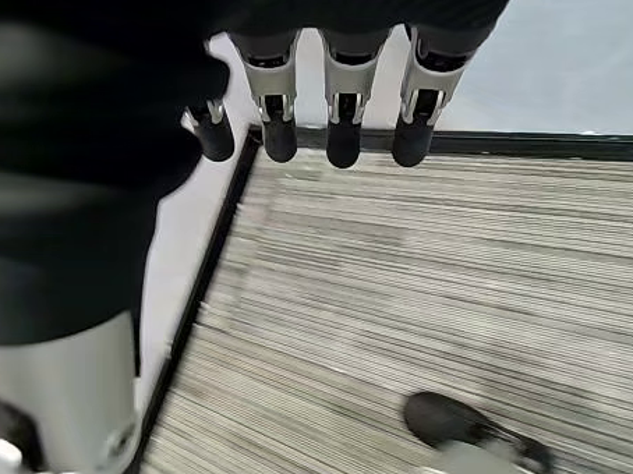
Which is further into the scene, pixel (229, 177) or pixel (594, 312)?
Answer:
pixel (229, 177)
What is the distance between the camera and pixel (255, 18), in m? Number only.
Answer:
0.084
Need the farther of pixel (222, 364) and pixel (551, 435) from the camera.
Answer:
pixel (222, 364)
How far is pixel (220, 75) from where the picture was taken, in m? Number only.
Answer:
0.080
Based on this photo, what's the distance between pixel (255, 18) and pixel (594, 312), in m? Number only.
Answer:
0.575
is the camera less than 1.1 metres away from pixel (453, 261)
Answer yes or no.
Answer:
yes
